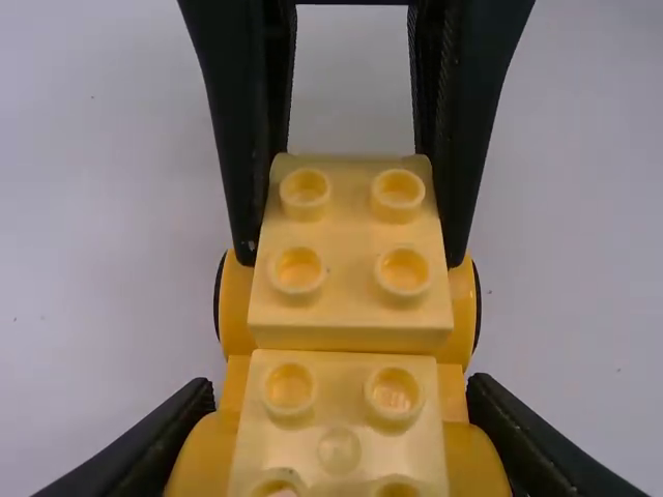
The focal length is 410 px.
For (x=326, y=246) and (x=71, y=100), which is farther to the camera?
(x=71, y=100)

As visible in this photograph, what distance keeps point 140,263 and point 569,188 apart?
152 millimetres

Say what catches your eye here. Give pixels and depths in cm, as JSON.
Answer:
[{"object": "raised block", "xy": [337, 414], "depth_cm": 6.2}]

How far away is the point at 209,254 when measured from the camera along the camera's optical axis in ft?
0.427

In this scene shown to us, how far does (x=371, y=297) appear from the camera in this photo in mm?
66

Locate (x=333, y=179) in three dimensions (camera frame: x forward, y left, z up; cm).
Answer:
(7.9, 0.1, 1.4)

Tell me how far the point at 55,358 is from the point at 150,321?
0.026 meters

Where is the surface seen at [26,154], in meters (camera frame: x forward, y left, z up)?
(0.158, 0.124, 0.038)

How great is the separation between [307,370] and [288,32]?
3.28 inches

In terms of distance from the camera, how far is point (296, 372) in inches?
2.57

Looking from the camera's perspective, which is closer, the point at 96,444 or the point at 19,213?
the point at 96,444

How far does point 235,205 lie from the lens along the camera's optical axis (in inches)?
2.87

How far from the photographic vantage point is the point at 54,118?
17.1 centimetres

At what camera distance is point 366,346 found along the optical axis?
0.067 metres

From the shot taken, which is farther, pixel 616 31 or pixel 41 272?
pixel 616 31

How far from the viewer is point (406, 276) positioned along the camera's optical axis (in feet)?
0.223

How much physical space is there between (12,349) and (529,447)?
0.130 m

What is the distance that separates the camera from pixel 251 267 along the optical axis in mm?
87
